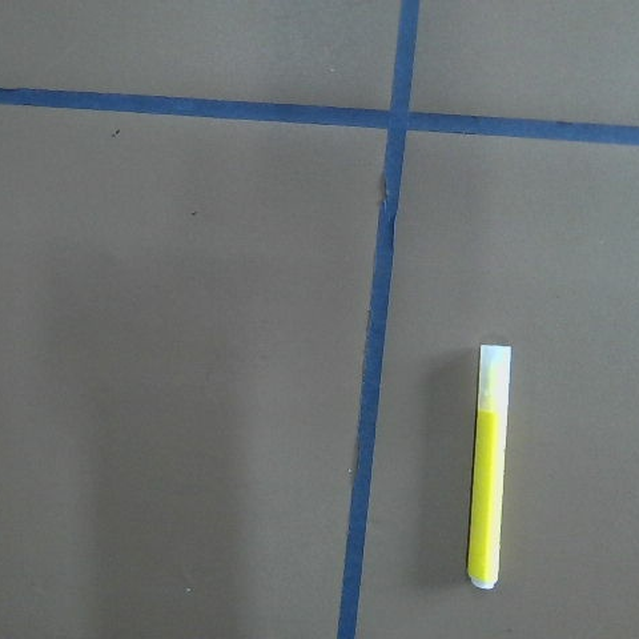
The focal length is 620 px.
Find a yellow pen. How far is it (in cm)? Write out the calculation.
Pixel: (494, 365)
Endpoints: (482, 587), (495, 345)
Size in pixels = √((495 - 482)² + (587 - 345)²) = 242 px
Real size ≈ 13.2 cm
Distance = focal length × real size / size in pixels = 620 × 13.2 / 242 = 33.8 cm
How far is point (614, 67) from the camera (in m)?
0.332
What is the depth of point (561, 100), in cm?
33.5
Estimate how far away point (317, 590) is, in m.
0.352
